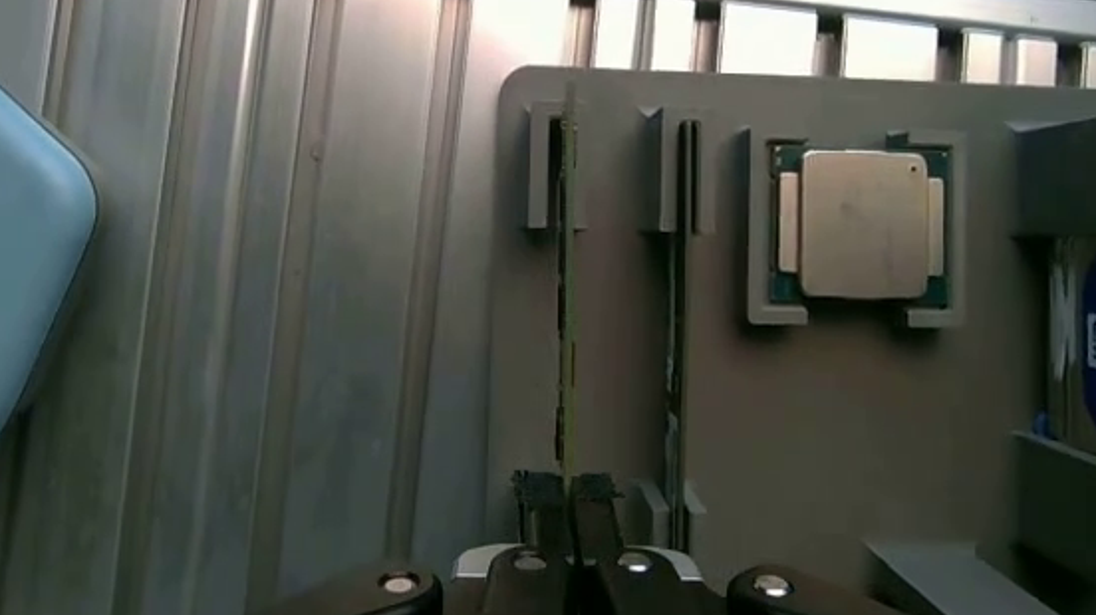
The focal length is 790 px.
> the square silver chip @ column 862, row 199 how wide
38 millimetres, roughly.
